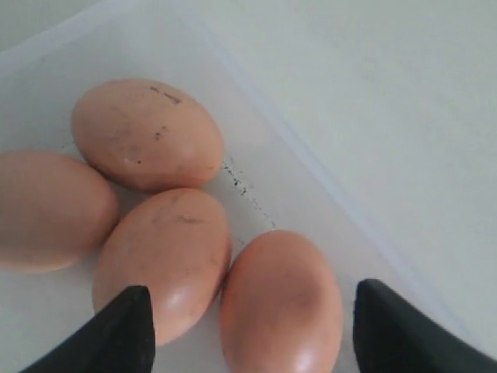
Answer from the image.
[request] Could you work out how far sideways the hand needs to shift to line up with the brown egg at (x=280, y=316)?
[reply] Laterally, the brown egg at (x=280, y=316) lies away from the gripper tips by 0.009 metres right.
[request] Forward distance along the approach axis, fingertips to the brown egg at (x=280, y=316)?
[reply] The brown egg at (x=280, y=316) lies ahead of the gripper tips, along the gripper axis, by 0.014 metres.
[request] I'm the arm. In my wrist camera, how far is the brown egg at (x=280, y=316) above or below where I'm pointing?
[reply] The TCP, moving up or down in the tool frame to center on the brown egg at (x=280, y=316), needs to go 0.010 metres down.
